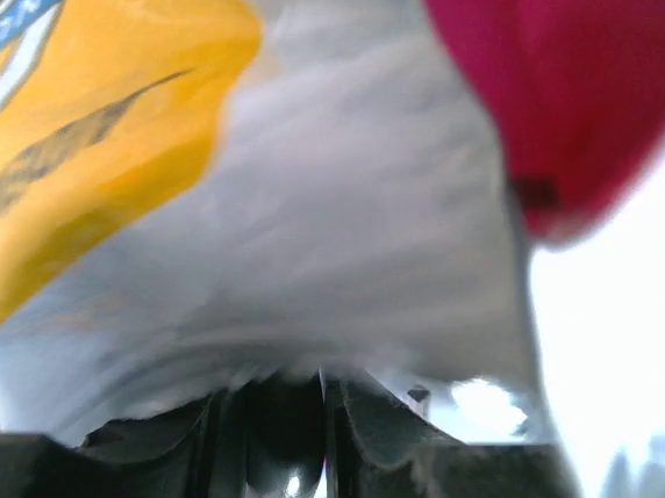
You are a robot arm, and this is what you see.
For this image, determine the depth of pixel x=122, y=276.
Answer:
~8.5 cm
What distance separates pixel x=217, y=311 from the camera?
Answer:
~8.8 cm
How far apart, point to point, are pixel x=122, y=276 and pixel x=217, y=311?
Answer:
~1.8 cm
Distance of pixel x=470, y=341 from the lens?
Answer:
~10.0 cm
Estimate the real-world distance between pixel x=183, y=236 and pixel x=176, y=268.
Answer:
~0.6 cm
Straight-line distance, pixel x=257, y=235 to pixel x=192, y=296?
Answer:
~1.6 cm
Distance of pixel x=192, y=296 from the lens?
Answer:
~8.7 cm
